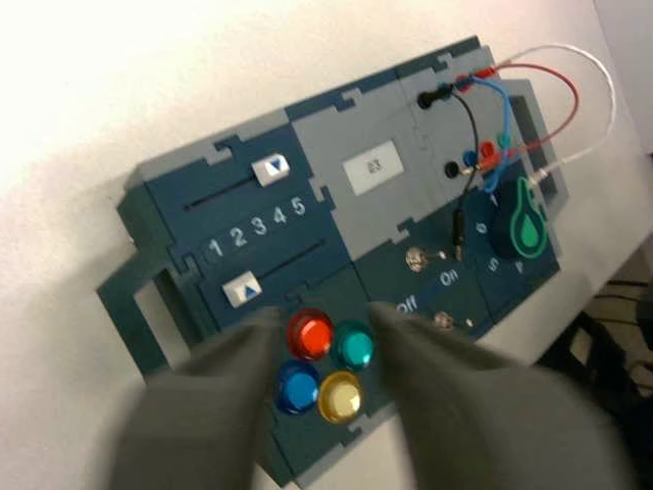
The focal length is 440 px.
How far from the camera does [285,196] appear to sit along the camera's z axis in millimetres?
285

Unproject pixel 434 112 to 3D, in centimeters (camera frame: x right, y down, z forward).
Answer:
(8.4, -10.4, 35.5)

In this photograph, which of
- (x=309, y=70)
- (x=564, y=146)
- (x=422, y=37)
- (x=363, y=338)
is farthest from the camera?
(x=564, y=146)

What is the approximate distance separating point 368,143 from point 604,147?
480mm

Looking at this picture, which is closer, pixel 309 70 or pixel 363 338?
pixel 363 338

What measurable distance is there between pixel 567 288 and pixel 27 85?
60.4 cm

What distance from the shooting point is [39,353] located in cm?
25.7

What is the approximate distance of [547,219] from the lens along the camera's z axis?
0.42 metres

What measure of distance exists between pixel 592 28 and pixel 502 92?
0.42 m

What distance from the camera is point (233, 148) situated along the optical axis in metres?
0.27

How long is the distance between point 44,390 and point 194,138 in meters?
0.20

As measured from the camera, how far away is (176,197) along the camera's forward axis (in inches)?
9.82

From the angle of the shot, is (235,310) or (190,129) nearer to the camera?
(235,310)

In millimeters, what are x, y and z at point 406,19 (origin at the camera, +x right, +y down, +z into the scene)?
(80, -227, 450)

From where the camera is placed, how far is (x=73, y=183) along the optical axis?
0.904 ft

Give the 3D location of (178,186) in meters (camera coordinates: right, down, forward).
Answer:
(-0.086, -0.034, 0.250)

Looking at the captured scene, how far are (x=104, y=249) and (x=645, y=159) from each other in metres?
0.78

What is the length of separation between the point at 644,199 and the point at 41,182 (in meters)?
0.79

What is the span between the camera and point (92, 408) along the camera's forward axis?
268mm

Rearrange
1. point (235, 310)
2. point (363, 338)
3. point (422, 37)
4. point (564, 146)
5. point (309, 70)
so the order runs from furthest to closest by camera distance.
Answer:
point (564, 146)
point (422, 37)
point (309, 70)
point (363, 338)
point (235, 310)

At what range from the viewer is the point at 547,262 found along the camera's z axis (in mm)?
415

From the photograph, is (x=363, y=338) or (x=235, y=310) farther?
(x=363, y=338)

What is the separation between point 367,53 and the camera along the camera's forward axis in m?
0.42
